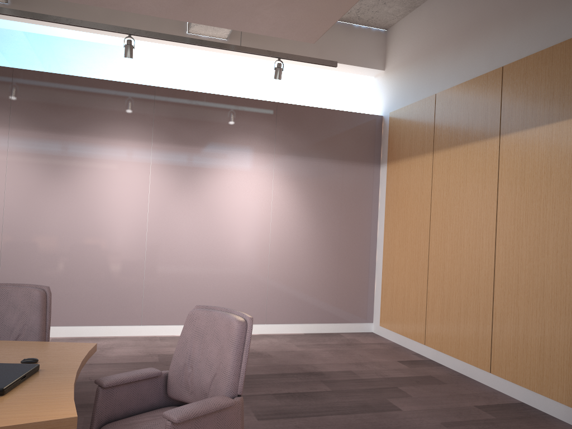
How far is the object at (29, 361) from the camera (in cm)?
216.7
